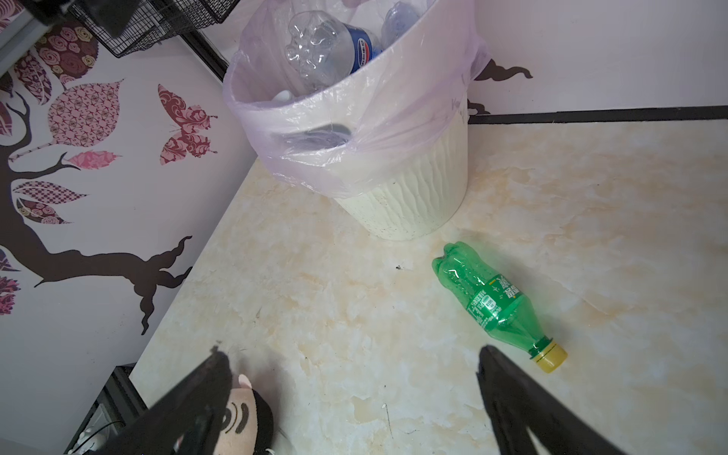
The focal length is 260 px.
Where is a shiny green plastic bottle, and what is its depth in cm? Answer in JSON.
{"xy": [492, 303], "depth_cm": 29.0}
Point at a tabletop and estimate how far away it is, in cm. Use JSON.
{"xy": [334, 307], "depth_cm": 44.0}
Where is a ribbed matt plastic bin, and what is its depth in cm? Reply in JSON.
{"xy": [413, 197], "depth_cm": 32.7}
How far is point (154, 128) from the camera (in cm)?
61.4
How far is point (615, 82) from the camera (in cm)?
38.3
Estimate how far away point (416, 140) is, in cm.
25.0
